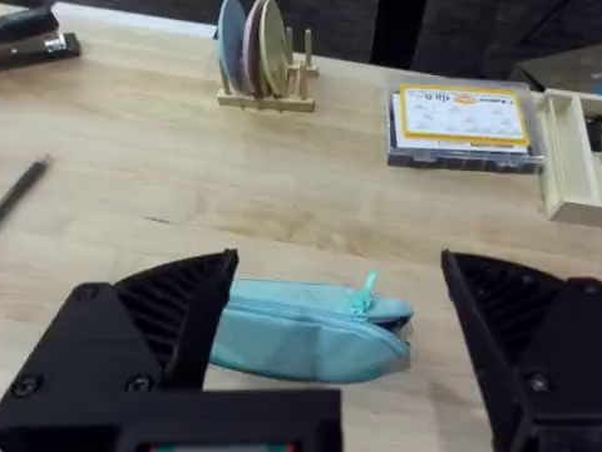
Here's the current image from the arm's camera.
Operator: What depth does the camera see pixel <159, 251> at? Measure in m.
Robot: Roughly 0.514 meters
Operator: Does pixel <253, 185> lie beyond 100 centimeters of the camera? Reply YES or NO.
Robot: NO
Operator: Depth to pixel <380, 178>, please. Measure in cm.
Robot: Roughly 56.4 centimeters
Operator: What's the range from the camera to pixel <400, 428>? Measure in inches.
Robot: Roughly 16.6 inches
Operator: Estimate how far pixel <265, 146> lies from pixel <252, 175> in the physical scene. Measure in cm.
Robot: Roughly 4.8 centimeters
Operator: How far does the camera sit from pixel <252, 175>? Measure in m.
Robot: Roughly 0.567 meters
